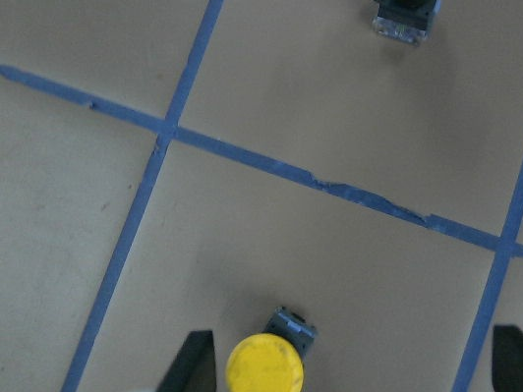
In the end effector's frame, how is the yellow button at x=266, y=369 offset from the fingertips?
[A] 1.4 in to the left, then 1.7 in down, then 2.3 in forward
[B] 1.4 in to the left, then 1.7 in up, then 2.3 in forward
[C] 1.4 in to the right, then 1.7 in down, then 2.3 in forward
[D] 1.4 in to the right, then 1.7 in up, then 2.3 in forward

[A] 1.4 in to the left, then 1.7 in down, then 2.3 in forward

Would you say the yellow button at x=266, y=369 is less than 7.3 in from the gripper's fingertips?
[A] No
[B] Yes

[B] Yes

